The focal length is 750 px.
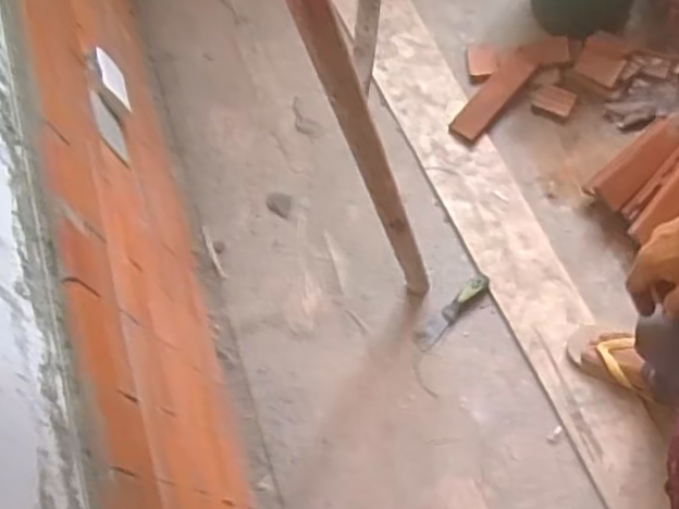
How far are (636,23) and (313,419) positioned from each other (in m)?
1.047

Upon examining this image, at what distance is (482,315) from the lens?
137.9 cm

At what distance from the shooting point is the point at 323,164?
1.566 metres

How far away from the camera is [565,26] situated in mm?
1626

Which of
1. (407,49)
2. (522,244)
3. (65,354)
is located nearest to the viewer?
(65,354)

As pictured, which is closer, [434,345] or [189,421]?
[189,421]

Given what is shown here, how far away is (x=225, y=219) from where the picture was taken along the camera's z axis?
1.565 meters

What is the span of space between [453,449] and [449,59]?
0.827m

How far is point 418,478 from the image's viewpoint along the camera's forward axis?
1278 mm

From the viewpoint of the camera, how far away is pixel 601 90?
1.506 metres

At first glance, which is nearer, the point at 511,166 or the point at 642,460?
the point at 642,460

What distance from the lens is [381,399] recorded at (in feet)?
4.472

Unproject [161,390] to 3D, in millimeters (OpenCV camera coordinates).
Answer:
(-240, 191, 1078)

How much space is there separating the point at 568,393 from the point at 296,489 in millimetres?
513

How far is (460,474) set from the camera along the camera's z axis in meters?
1.267

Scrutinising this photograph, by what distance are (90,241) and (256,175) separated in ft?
1.924

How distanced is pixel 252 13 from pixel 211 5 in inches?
3.58

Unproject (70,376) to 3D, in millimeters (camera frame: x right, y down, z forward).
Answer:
(-296, 140, 892)

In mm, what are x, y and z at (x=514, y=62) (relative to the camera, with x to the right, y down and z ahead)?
(361, -390, 1539)

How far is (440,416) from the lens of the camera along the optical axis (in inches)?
52.07

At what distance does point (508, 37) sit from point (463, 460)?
3.060 feet

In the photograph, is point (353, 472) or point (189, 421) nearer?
point (189, 421)

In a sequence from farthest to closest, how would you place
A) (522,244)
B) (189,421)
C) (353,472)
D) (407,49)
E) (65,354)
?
(407,49) > (522,244) > (353,472) > (189,421) > (65,354)
